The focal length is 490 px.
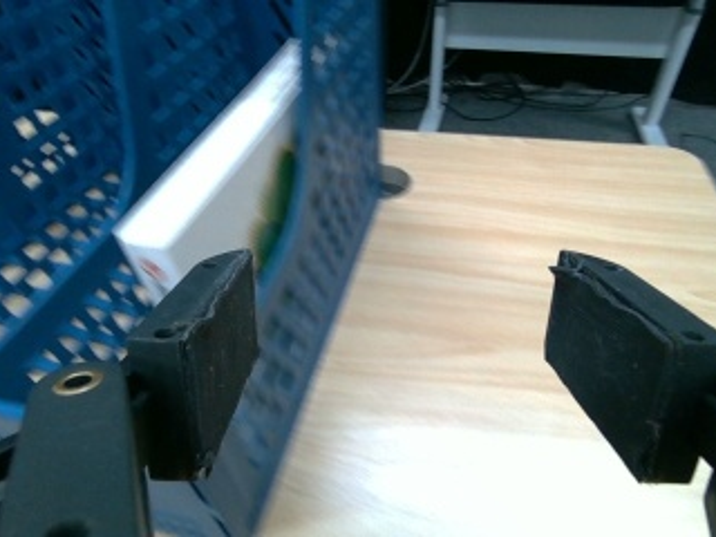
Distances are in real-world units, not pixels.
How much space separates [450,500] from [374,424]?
0.159 feet

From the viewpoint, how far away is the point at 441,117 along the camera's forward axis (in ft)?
5.759

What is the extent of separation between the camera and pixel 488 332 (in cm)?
27.1

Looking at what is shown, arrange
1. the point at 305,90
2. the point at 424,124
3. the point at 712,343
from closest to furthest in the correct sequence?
the point at 712,343 < the point at 305,90 < the point at 424,124

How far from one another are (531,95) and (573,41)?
33.1cm

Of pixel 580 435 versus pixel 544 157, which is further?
pixel 544 157

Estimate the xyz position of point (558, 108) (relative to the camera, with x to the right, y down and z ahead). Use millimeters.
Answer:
(736, -588, 1771)

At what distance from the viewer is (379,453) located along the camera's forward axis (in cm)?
22.5

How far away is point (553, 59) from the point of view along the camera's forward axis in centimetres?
183.4

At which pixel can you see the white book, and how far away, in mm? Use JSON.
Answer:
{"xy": [227, 191], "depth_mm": 164}

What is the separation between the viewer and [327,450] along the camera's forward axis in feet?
0.745

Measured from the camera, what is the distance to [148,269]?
5.88 inches

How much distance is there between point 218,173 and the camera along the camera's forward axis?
0.530ft

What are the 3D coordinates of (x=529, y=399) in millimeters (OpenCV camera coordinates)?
(85, 65, 240)

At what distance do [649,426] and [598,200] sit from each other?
0.317m

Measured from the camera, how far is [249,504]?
19.3 cm

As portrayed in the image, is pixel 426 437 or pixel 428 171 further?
pixel 428 171

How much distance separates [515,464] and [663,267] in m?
0.169
